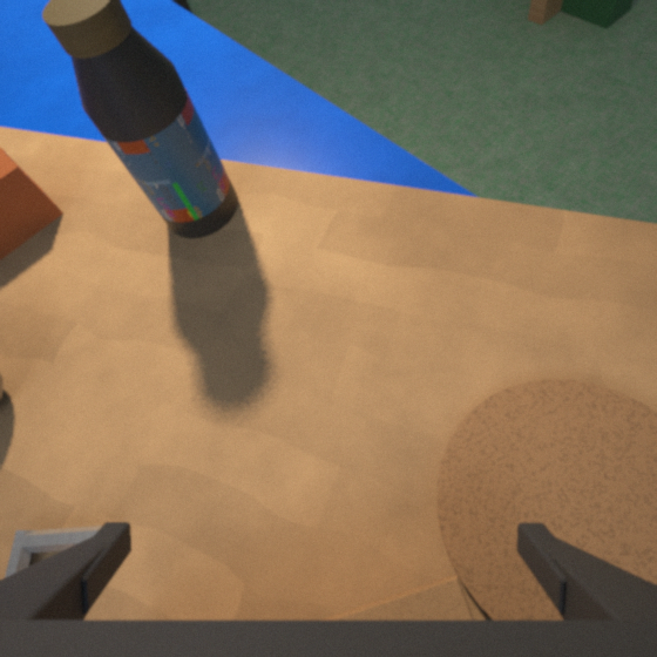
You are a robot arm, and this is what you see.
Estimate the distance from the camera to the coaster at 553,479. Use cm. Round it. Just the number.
18
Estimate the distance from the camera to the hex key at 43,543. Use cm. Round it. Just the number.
20
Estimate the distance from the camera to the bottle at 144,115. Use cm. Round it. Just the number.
21
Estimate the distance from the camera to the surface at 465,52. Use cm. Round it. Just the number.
165
